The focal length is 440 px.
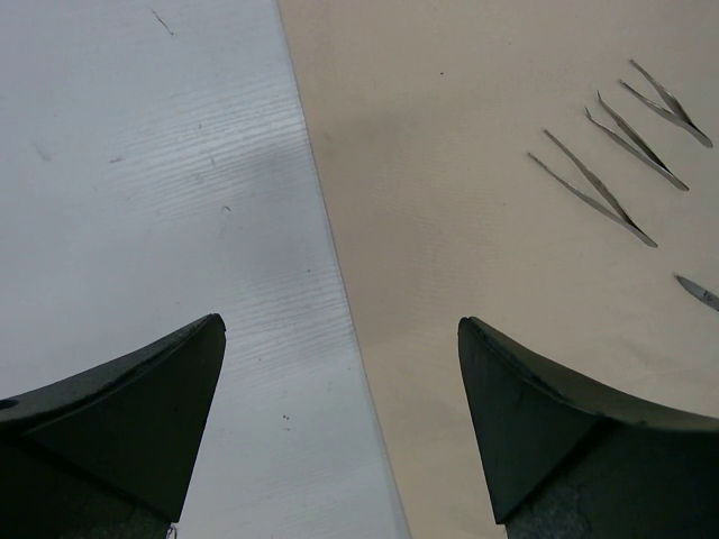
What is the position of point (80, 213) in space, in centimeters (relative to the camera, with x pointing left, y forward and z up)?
(17.6, 27.8, 3.9)

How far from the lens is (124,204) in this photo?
28.2 cm

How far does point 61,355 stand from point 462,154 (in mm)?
309

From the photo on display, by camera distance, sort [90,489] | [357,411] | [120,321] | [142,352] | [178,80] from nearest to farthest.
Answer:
[90,489] < [142,352] < [178,80] < [120,321] < [357,411]

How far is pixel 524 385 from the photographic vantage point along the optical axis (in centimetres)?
9.1

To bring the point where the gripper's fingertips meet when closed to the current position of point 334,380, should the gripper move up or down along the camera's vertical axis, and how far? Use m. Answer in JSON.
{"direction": "down", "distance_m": 0.063}

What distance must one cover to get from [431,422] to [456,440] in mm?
30

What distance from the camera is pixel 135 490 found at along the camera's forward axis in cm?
9.1

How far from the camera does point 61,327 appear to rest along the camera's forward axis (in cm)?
29.2

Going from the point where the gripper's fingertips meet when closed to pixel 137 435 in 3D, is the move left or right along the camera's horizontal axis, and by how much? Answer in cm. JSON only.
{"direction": "left", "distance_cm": 4.1}

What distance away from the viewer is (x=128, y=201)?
0.923ft

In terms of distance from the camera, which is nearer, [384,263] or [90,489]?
[90,489]

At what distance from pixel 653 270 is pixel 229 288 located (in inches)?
13.35

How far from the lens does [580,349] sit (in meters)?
0.368

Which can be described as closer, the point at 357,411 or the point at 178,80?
the point at 178,80

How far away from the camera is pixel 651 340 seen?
0.379 meters

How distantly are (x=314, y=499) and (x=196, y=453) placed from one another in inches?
10.68

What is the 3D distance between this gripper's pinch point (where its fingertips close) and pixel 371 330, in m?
0.184

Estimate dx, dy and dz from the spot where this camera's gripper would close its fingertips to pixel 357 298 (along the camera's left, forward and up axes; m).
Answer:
(-0.005, 0.174, 0.000)

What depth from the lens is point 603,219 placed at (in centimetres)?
34.4

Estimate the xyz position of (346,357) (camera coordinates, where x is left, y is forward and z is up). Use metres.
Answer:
(0.008, 0.333, -0.062)

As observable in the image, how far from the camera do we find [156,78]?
0.881 ft

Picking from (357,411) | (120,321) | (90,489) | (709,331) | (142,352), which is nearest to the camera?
(90,489)

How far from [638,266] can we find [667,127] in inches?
4.31

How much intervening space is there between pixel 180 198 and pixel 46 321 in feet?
0.399

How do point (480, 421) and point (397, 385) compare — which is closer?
point (480, 421)

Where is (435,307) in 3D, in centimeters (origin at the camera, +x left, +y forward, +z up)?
(-5.9, 33.5, -2.5)
